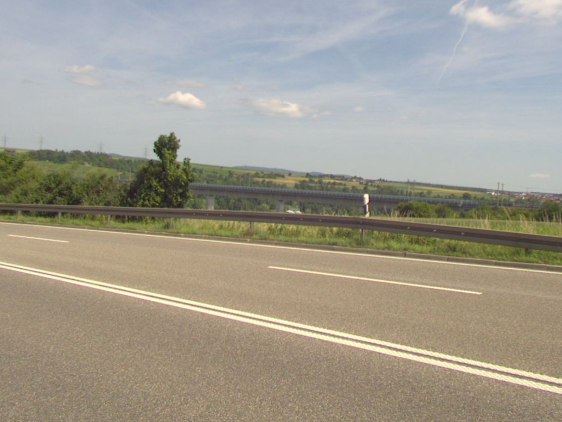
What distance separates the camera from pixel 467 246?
11962mm

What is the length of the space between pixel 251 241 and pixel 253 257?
3.22m

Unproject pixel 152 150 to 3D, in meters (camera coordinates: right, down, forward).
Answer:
(-5.63, -2.62, 23.75)

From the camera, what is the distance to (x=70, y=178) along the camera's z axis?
1185 inches

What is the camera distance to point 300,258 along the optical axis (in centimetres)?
1232

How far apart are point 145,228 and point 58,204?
10587 mm

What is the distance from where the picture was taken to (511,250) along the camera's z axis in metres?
11.4

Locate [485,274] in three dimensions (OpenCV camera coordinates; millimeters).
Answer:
(3685, 1094, 9773)

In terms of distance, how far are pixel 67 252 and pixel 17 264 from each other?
7.67 ft

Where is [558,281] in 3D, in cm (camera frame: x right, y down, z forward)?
(457, 112, 894)

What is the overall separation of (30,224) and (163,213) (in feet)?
31.8

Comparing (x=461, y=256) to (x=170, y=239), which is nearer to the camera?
(x=461, y=256)

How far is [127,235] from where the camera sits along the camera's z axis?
63.4ft

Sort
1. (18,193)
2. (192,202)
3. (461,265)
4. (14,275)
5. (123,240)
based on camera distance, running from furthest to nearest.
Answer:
(18,193) > (192,202) > (123,240) > (461,265) > (14,275)

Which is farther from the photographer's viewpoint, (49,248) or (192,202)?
(192,202)

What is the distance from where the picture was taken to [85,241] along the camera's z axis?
55.1ft

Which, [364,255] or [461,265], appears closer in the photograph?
[461,265]

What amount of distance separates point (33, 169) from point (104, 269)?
27.1 m

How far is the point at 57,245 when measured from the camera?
15658 mm

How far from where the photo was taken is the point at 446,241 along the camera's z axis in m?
14.0

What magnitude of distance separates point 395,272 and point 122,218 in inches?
537

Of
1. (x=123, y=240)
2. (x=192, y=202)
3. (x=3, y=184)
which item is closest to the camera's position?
(x=123, y=240)

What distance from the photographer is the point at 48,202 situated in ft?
96.3
